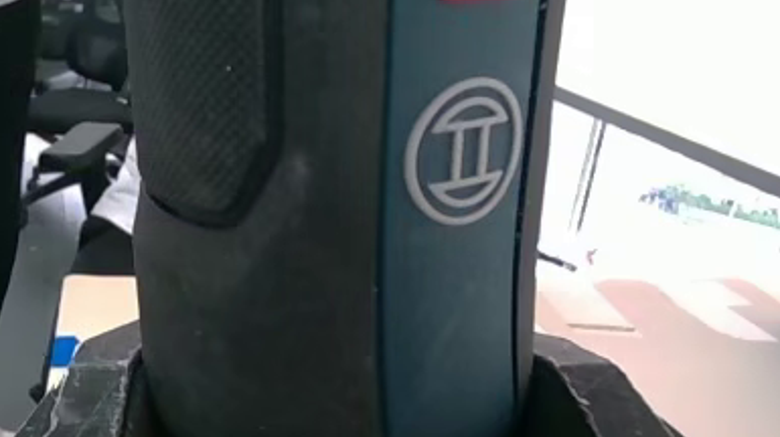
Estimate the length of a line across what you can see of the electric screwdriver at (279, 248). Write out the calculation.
Physical size ≈ 3.4 cm
Opposite edges: (136, 248), (535, 248)
Apparent size = 535 - 136 = 399 px
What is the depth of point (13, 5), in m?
0.990
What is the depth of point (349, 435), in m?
0.066
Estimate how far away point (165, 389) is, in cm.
7.3
